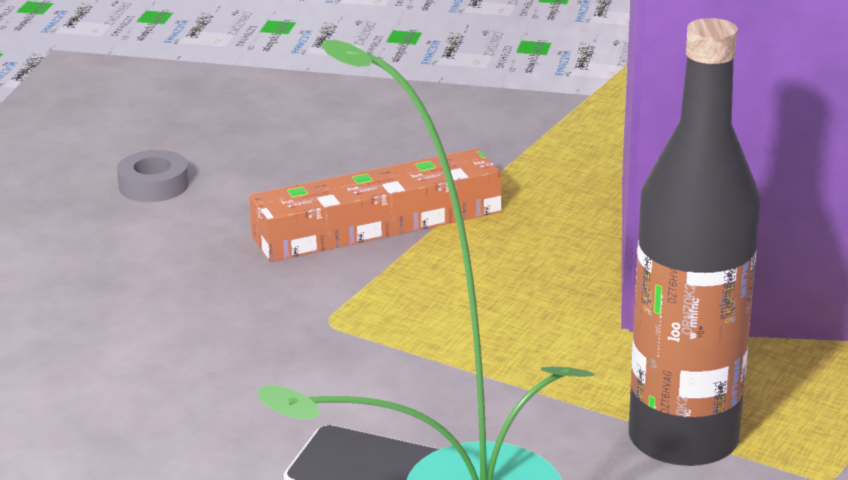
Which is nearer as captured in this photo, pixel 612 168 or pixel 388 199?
pixel 388 199

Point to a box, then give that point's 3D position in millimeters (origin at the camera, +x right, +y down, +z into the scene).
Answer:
(372, 204), at (-41, -29, 1523)

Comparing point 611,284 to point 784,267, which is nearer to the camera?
point 784,267

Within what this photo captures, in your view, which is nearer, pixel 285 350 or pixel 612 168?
pixel 285 350

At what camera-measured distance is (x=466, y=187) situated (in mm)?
1551

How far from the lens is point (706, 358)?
1228mm

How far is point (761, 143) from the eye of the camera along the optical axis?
132.9 cm

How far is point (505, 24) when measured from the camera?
11.609ft

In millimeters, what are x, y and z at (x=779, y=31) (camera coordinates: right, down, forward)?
(241, -141, 1286)

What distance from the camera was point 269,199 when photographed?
1.52 m

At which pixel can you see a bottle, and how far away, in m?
(695, 270), 1.195 m

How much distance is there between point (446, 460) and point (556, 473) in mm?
67

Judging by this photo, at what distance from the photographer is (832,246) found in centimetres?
136.4

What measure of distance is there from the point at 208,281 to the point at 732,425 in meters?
0.44

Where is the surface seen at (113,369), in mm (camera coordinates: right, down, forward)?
(-226, 94, 1378)

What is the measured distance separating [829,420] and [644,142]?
23.2 centimetres

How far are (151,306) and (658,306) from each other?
1.409 feet

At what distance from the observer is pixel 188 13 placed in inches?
141.70

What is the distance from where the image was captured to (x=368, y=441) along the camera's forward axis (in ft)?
4.21
